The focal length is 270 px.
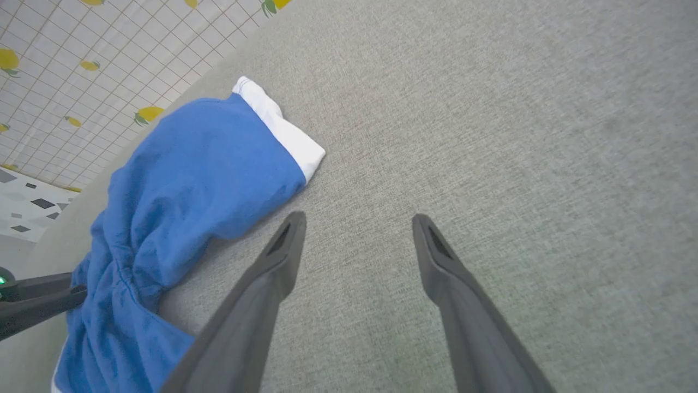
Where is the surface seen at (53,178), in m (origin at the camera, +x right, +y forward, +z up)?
(-1.139, 0.989, 0.064)

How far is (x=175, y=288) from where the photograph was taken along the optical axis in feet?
0.634

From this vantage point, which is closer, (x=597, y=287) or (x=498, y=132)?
(x=597, y=287)

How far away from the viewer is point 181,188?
0.589 feet

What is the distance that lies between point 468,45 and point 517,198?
96mm

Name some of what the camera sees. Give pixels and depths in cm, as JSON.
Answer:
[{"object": "lemon-patterned tiled sheet", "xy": [66, 82], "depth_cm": 74.0}, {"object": "shorts", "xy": [191, 180], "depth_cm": 18.1}]

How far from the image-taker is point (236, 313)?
6.5 cm

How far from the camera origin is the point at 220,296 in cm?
16.9

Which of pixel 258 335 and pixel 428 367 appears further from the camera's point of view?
pixel 428 367

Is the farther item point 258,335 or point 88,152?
point 88,152

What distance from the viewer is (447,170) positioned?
129 millimetres

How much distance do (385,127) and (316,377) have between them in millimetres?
133

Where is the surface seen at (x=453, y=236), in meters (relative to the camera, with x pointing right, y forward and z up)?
(0.046, 0.118, -0.018)

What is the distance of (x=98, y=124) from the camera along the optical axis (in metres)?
0.869

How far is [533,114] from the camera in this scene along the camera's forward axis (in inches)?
4.77

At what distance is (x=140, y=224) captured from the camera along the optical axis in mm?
180

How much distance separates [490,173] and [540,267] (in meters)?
0.043

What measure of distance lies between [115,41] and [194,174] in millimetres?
834
